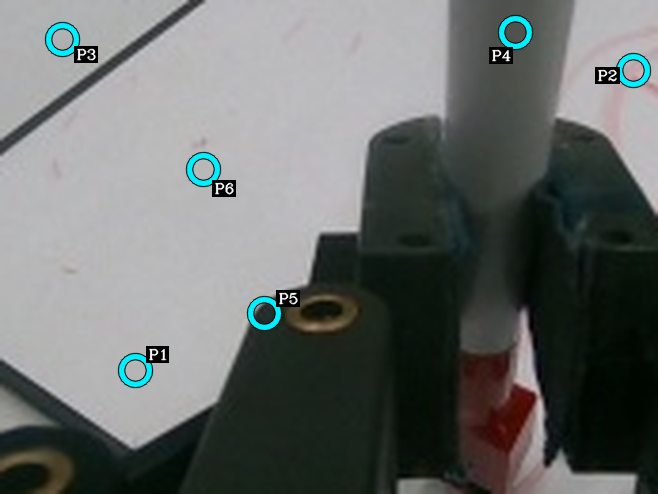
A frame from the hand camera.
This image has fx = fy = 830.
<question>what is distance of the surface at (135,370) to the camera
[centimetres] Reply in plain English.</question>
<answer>It's roughly 15.8 cm from the lens.</answer>
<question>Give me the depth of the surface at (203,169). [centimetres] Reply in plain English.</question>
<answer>18.9 cm, roughly.</answer>
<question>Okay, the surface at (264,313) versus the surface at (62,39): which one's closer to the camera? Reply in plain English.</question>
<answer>I'd say the surface at (264,313).</answer>
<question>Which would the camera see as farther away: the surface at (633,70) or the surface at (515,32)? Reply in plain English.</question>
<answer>The surface at (633,70) is the more distant one.</answer>
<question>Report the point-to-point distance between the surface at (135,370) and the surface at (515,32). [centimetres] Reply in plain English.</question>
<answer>It's about 10.5 cm.</answer>
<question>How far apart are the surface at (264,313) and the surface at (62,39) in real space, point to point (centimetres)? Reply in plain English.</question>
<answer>They're about 17.4 cm apart.</answer>
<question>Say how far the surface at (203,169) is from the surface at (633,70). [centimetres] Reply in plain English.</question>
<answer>About 10.7 cm apart.</answer>
